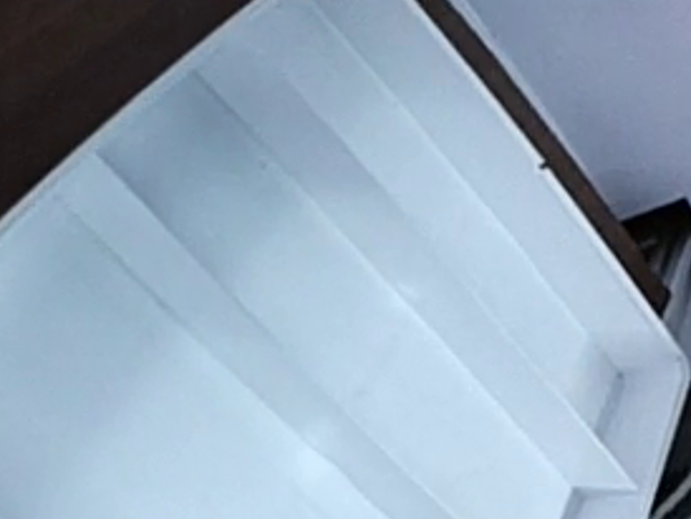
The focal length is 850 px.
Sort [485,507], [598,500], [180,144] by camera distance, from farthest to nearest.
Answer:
[598,500]
[485,507]
[180,144]

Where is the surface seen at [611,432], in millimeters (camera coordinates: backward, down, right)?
(-394, 83, 130)

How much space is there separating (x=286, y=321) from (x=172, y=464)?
0.070 m

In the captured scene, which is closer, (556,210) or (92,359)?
(92,359)

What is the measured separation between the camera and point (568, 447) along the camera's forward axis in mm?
362

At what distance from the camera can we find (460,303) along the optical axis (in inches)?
13.46

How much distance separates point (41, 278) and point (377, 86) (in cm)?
18.3

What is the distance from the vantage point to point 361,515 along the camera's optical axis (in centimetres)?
29.7

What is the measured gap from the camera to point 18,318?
24.6 cm

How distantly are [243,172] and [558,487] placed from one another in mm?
198

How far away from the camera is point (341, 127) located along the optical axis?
0.357 metres

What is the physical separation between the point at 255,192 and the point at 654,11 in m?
0.276

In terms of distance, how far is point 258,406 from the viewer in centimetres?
28.7

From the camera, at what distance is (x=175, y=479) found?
0.260 metres

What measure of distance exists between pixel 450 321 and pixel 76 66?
0.583 feet

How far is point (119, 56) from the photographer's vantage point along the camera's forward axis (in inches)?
11.89

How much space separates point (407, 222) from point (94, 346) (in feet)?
0.430

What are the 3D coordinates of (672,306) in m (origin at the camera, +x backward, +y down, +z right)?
(-0.490, 0.025, 0.198)

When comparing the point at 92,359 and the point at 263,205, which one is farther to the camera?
the point at 263,205

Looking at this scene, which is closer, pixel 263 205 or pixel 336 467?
pixel 336 467

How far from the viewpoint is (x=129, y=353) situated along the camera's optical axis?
26.6cm

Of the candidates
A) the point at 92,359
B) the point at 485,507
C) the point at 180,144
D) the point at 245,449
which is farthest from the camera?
the point at 485,507

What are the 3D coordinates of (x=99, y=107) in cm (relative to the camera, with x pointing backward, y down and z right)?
(-29.1, -5.5, -8.7)
